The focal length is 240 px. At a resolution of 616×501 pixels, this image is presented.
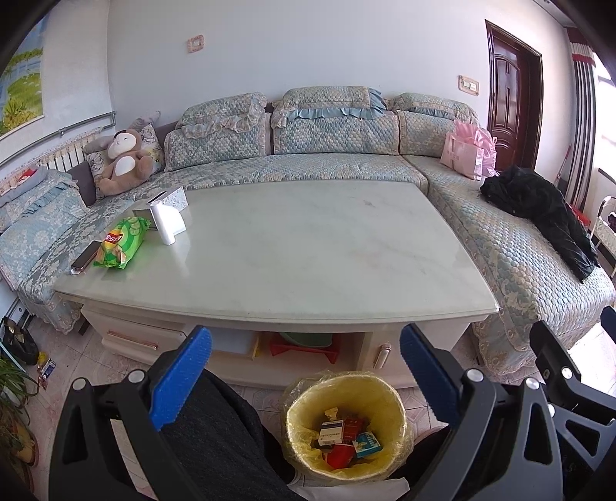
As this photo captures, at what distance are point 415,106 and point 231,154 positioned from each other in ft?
4.90

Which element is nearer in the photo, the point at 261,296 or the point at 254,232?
the point at 261,296

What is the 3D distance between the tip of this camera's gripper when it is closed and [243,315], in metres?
0.31

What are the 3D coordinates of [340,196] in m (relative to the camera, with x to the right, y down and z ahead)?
(0.123, -0.217, 0.792)

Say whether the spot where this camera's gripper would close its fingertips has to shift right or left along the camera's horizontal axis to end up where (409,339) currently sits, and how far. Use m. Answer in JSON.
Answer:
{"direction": "right", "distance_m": 0.050}

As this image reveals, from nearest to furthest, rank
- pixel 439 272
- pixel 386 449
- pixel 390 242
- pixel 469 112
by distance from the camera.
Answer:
pixel 386 449 < pixel 439 272 < pixel 390 242 < pixel 469 112

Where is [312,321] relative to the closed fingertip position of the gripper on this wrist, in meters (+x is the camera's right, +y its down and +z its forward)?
(0.012, 0.072, 0.272)

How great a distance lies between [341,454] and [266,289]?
49.0 centimetres

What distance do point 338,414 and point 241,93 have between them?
2254 mm

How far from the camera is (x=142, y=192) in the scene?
4.276 feet

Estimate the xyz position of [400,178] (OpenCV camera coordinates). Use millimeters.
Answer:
(511, -434, 1139)

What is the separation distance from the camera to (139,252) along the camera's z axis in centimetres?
60.5

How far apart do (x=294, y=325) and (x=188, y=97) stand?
231.1cm

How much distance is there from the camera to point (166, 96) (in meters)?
1.61

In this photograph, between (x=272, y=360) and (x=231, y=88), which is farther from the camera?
(x=231, y=88)

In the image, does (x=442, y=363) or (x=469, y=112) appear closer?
(x=442, y=363)

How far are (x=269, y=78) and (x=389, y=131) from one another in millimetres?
1083

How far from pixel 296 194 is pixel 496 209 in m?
0.92

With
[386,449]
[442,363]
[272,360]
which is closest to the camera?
[442,363]

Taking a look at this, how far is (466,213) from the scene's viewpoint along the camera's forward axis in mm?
811

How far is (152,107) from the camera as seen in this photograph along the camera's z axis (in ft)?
5.47

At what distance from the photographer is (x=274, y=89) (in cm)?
160.7

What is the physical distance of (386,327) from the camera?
1.319 ft

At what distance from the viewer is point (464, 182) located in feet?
3.58

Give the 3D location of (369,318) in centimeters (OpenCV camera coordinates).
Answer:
(11.3, 10.3, 39.5)

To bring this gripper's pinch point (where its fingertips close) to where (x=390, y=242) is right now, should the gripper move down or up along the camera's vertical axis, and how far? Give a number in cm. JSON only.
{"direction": "up", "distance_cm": 7.8}

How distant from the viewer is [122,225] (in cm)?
57.6
